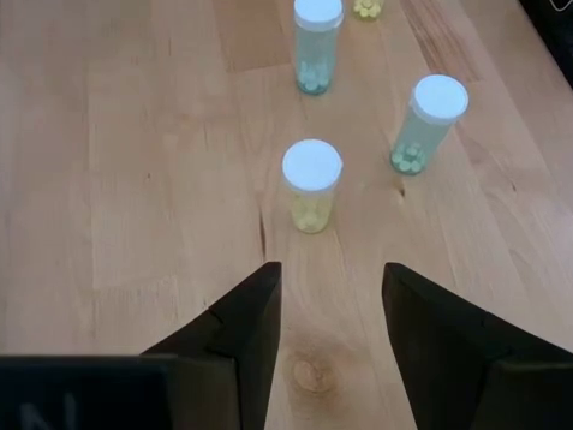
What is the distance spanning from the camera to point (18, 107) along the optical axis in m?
0.273

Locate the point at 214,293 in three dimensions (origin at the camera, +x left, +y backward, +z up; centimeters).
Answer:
(4.0, -22.0, -4.4)

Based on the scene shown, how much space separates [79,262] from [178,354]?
0.196m

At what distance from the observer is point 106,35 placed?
301 millimetres

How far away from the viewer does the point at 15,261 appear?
228mm

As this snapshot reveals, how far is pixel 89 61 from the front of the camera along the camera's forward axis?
290 mm

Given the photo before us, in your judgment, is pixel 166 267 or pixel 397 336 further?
pixel 166 267

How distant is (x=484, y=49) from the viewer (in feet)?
0.972

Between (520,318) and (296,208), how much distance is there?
14.1 centimetres

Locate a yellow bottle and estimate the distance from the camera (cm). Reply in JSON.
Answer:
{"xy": [311, 185], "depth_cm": 17.6}

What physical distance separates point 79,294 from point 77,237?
0.117 ft

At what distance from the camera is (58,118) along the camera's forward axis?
269mm

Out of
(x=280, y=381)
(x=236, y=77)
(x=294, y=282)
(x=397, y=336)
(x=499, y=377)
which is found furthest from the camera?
(x=236, y=77)

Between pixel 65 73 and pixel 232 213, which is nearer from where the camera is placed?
pixel 232 213

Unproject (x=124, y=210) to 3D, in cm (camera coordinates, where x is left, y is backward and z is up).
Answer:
(9.9, -24.1, 0.3)

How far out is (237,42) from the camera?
0.298 metres

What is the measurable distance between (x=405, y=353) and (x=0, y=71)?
336 millimetres

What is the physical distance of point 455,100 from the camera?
0.192 m
